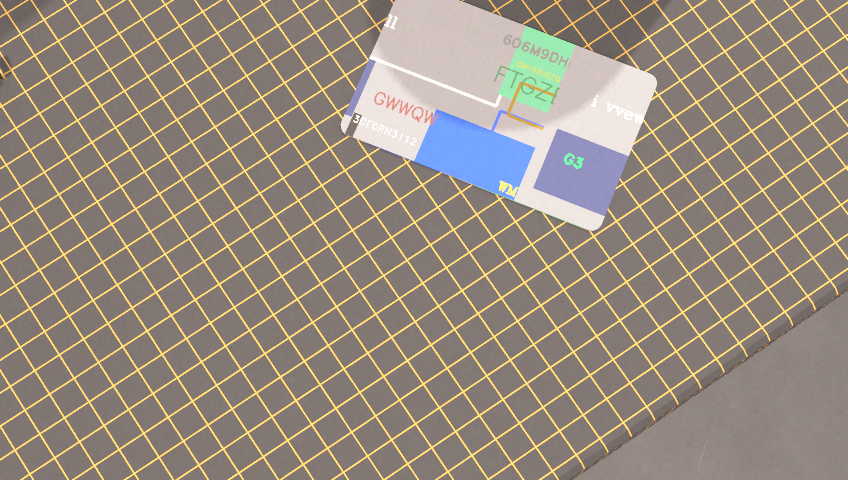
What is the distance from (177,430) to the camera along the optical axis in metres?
0.506

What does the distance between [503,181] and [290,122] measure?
0.068 meters

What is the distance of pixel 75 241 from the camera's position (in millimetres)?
520

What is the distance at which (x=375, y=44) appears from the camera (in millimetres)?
534

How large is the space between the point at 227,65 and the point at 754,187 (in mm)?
167

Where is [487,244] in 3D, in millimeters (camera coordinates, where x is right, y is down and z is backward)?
(19, 1, -519)

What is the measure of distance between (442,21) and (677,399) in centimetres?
13.8

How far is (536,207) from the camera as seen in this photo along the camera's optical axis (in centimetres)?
52.1

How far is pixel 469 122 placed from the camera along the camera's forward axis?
20.77 inches

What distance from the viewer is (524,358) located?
511 mm

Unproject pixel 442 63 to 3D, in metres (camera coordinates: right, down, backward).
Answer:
(0.006, -0.055, -0.532)

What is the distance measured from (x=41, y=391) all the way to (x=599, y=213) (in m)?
0.176

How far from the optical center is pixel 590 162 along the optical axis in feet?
1.721

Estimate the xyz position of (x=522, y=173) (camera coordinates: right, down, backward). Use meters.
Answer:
(0.030, -0.020, -0.524)

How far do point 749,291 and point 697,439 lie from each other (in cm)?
63.4

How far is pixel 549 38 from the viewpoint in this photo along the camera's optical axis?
534mm

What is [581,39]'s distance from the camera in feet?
1.754
